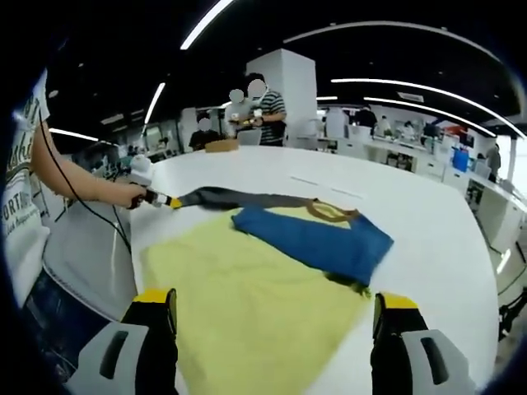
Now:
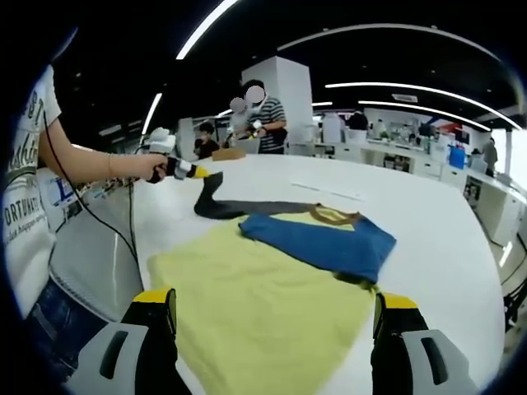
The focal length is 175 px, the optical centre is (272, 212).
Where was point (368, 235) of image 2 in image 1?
[364, 234]
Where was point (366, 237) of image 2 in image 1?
[362, 236]
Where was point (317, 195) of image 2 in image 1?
[315, 190]
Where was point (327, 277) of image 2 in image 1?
[318, 277]
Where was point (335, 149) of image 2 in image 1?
[338, 144]
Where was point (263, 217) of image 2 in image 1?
[257, 210]
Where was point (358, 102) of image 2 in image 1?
[364, 98]
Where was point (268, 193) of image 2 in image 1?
[265, 186]
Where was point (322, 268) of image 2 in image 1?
[313, 267]
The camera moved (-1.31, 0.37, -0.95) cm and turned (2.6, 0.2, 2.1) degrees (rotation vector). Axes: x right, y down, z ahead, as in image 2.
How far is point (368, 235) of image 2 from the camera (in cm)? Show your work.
Same point in image 1: (364, 234)
Lens distortion: too large to triangulate
Depth by eye ≈ 31.1 cm
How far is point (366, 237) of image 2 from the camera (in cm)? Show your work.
Same point in image 1: (362, 236)
Lens distortion: too large to triangulate
Depth by eye ≈ 30.7 cm
